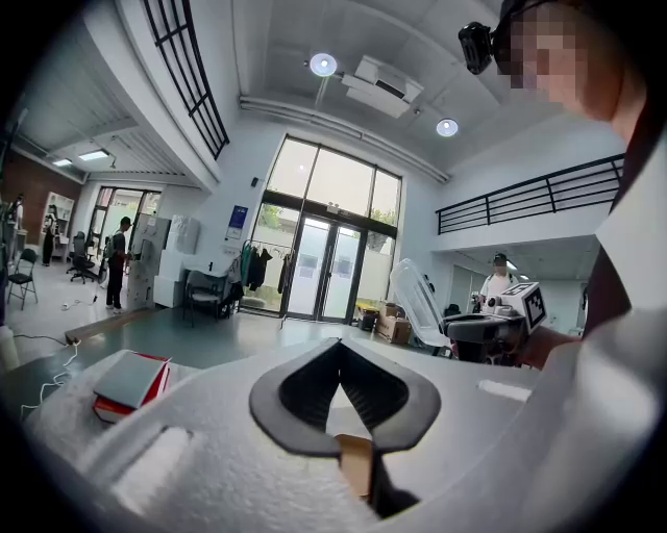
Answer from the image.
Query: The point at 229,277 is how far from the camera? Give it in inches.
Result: 101 inches
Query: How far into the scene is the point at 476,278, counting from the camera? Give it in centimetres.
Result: 467 centimetres
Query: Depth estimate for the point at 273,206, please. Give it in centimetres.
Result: 325 centimetres
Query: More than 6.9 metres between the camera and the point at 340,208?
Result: no
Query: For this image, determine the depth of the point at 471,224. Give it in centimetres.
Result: 322 centimetres
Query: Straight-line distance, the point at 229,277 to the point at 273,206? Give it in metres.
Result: 1.75 metres
